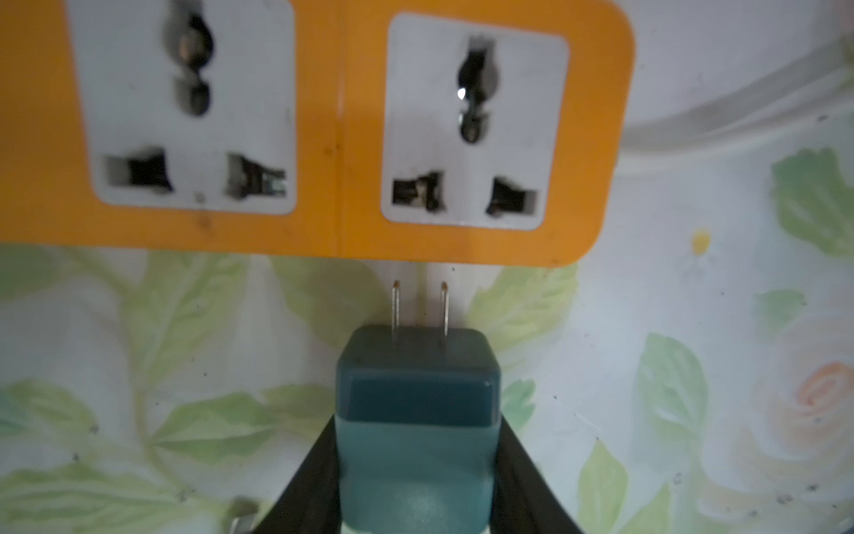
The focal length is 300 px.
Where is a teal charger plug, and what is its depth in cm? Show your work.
Pixel: (419, 377)
Endpoints: (336, 408), (499, 408)
Size in the image = 499 − 336 = 163 px
Physical size ≈ 4.0 cm
Distance = focal length × physical size / size in the image = 300 × 4.0 / 163 = 7.4 cm
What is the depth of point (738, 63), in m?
0.094
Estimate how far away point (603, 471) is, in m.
0.121
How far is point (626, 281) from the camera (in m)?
0.105
